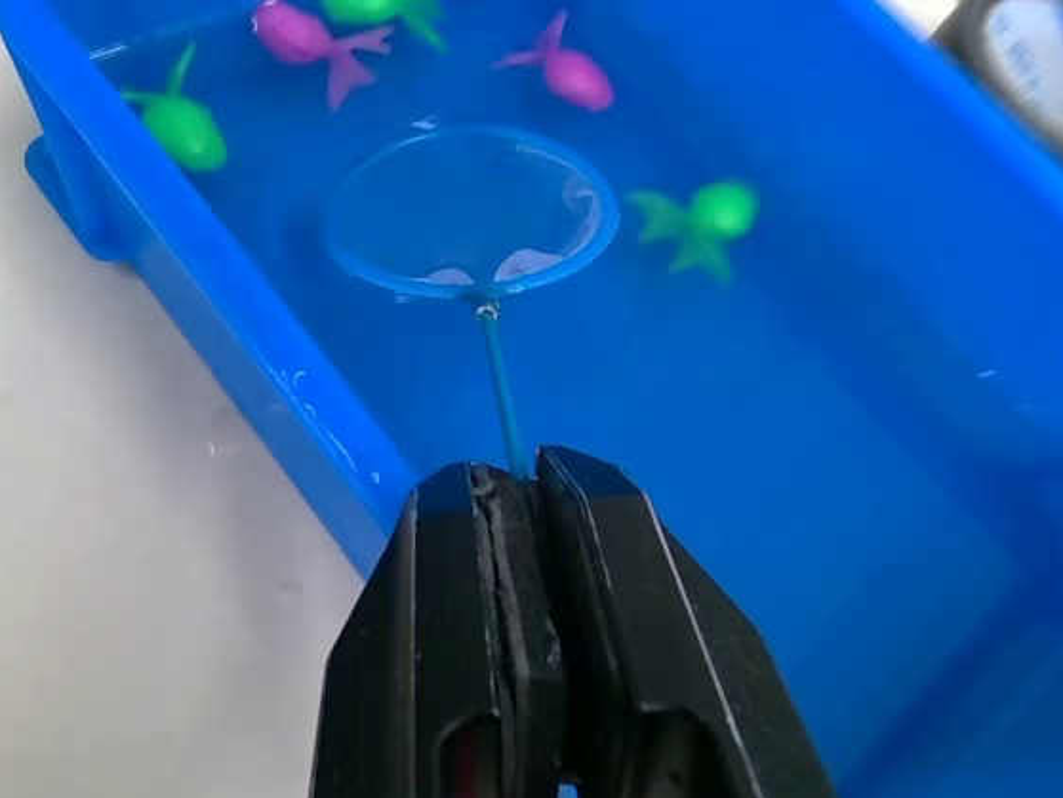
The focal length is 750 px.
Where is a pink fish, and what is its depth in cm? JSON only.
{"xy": [576, 77], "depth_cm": 21.3}
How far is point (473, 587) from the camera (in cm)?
6.4
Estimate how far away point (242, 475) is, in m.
0.181
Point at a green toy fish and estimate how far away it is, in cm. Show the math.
Position in the image: (719, 218)
Edge pixels: (641, 240), (751, 228)
Size in the image = √((751 - 641)² + (240 - 228)²) = 111 px
Actual size ≈ 3.2 cm
Distance from the camera = focal length · actual size / size in the image = 750 · 3.2 / 111 = 21.6 cm
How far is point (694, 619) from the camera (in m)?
0.062
